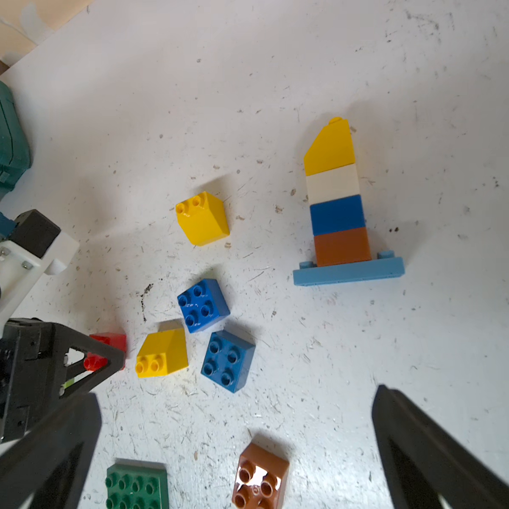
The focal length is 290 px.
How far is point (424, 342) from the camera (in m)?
0.18
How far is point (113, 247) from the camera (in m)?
0.31
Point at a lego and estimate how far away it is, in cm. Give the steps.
Pixel: (200, 213)
Edge pixels: (194, 196), (211, 241)
Apparent size = √((211 − 194)² + (241 − 196)²) = 48 px
Real size ≈ 3.9 cm
Distance = focal length × real size / apparent size = 290 × 3.9 / 48 = 23.6 cm
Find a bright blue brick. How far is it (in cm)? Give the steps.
Pixel: (339, 214)
Edge pixels: (334, 200), (340, 231)
Apparent size = √((340 − 334)² + (231 − 200)²) = 32 px
Real size ≈ 1.9 cm
Distance = focal length × real size / apparent size = 290 × 1.9 / 32 = 17.2 cm
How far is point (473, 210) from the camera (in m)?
0.18
